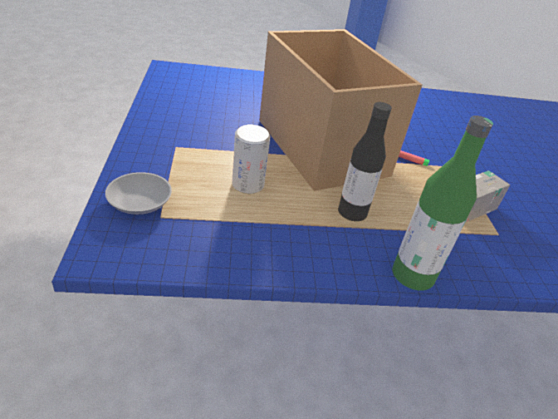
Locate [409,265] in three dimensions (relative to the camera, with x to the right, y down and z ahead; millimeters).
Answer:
(215, 92, 745)

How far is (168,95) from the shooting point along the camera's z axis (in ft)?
3.924

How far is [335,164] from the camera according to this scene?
3.022 ft

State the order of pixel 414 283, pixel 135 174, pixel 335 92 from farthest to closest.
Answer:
1. pixel 135 174
2. pixel 335 92
3. pixel 414 283

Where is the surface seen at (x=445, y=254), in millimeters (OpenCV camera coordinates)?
(264, 72, 720)

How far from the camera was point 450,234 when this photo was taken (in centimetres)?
68.7

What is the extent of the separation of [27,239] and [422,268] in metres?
1.456

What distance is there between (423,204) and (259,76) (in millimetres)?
817

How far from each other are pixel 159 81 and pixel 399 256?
0.833 meters

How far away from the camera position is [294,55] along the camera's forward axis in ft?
3.013

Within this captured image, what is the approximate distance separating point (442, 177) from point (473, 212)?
308 mm

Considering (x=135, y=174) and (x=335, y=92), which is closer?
(x=335, y=92)

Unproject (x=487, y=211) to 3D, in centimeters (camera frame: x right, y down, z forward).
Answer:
(43.6, 0.4, 94.9)

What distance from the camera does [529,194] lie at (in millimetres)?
1035

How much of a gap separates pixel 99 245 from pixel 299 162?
0.437 metres

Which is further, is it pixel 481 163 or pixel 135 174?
pixel 481 163

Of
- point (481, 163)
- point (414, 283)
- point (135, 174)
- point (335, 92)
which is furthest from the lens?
point (481, 163)

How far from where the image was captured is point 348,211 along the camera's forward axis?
87.5 cm

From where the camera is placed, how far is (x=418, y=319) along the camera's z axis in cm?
157.5

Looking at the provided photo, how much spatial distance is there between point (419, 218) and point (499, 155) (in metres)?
0.600

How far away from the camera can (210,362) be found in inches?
53.56

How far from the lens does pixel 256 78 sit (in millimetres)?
1341
